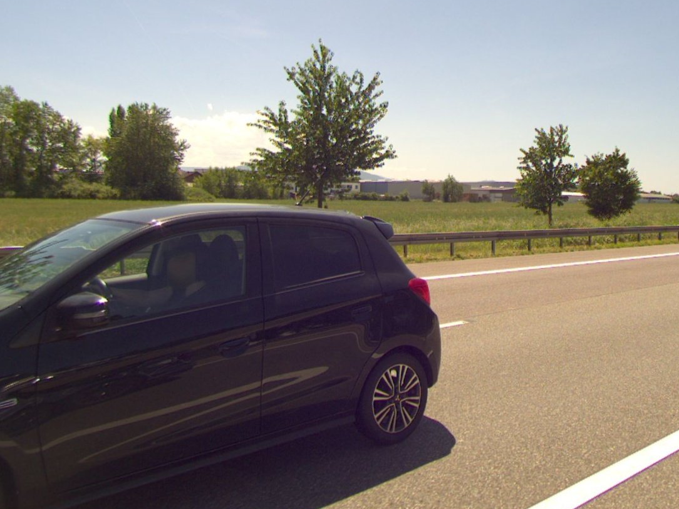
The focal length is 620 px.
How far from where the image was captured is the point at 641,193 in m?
37.8

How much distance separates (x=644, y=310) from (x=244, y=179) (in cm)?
1495

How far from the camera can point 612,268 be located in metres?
14.7

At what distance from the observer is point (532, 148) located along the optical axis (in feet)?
102

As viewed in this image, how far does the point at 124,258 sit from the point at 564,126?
30.2 meters

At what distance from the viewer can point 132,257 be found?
13.8 ft

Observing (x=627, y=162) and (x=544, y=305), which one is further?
(x=627, y=162)

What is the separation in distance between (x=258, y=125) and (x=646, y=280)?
47.6ft

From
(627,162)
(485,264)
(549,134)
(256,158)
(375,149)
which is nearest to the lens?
(485,264)

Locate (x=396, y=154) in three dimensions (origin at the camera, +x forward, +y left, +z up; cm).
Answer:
(2431, -225, 381)

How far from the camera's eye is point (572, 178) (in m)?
30.7

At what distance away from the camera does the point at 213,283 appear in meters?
4.58

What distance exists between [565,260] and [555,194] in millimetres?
14553

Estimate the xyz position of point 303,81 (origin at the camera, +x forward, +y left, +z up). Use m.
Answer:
(22.50, 1.31, 6.08)

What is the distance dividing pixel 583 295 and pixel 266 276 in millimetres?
7921

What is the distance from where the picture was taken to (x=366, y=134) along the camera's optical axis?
2258 cm

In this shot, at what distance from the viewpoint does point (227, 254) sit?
3312mm

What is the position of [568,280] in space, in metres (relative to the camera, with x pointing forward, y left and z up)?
(12.36, -4.63, -0.51)

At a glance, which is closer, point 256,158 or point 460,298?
point 460,298

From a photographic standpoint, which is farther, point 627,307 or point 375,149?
point 375,149

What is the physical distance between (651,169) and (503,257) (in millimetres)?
23190

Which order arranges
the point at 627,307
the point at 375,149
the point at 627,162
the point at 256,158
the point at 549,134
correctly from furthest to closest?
the point at 627,162 → the point at 549,134 → the point at 375,149 → the point at 256,158 → the point at 627,307

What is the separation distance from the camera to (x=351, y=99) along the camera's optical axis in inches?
889
